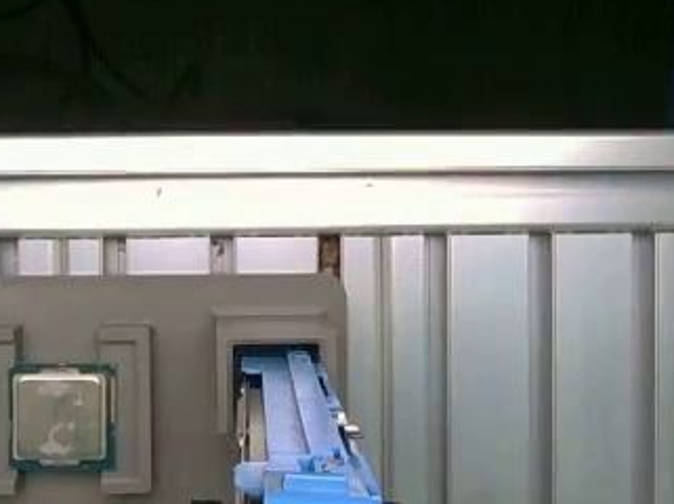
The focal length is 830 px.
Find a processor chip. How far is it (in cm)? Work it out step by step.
Pixel: (61, 414)
Endpoints: (60, 468), (63, 367)
Size in pixels = sqrt((63 - 60)^2 + (468 - 367)^2) = 101 px
Real size: about 3.6 cm
Depth = focal length * real size / size in pixels = 830 * 3.6 / 101 = 29.6 cm
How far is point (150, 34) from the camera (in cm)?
112.7
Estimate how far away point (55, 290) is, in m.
0.30
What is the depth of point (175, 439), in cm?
30.1
